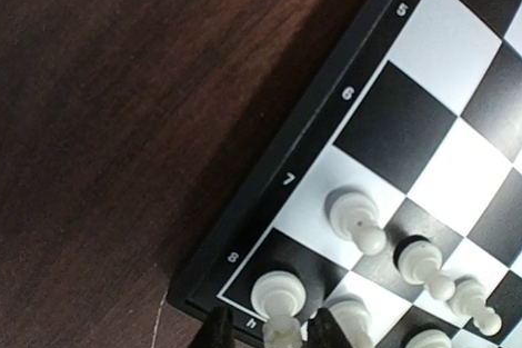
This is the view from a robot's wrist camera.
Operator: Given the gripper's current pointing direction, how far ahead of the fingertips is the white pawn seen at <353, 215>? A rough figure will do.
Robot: Close to 1 inch.
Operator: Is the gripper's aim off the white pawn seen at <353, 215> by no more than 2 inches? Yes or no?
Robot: Yes.
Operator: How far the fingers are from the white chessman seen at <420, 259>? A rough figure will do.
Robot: It's 2 inches.
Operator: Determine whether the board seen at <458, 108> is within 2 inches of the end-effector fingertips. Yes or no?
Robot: No.
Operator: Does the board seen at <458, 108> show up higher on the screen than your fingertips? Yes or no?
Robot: Yes.
